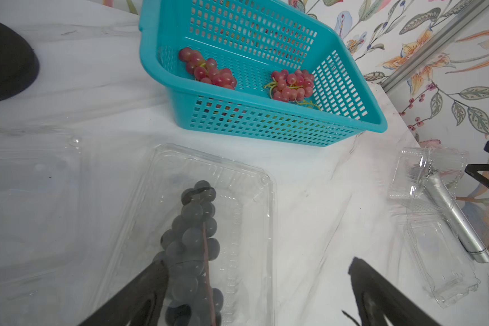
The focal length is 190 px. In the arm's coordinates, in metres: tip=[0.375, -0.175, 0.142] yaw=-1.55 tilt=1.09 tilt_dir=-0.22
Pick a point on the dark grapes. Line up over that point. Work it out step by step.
Dark grapes: at (194, 233)
Going straight down, the gripper lands at: (207, 282)
Gap right in the image ≈ -0.026 m
Gap up in the image ≈ 0.034 m
Image right, in the arm's axes = (cos(yaw), sin(yaw)) = (cos(-1.55), sin(-1.55)) = (0.021, -1.000)
Image up, in the arm's axes = (-sin(yaw), cos(yaw)) = (1.000, 0.021)
Move = gap right × image right + gap up × image up = -0.026 × (0.021, -1.000) + 0.034 × (1.000, 0.021) = (0.033, 0.027) m
Target = tip + move = (0.375, -0.175) + (0.033, 0.027) = (0.408, -0.148) m
Length of the move = √(0.033² + 0.027²) = 0.043 m
Already lined up (within 0.02 m)? 0.043 ≥ 0.02, so no
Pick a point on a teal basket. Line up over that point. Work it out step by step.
Teal basket: at (255, 122)
Going straight down, the gripper lands at: (207, 282)
Gap right in the image ≈ 0.028 m
Gap up in the image ≈ 0.172 m
Image right, in the arm's axes = (cos(yaw), sin(yaw)) = (cos(-1.55), sin(-1.55)) = (0.021, -1.000)
Image up, in the arm's axes = (-sin(yaw), cos(yaw)) = (1.000, 0.021)
Move = gap right × image right + gap up × image up = 0.028 × (0.021, -1.000) + 0.172 × (1.000, 0.021) = (0.173, -0.024) m
Target = tip + move = (0.375, -0.175) + (0.173, -0.024) = (0.548, -0.199) m
Length of the move = √(0.173² + (-0.024)²) = 0.175 m
Already lined up (within 0.02 m)? 0.175 ≥ 0.02, so no
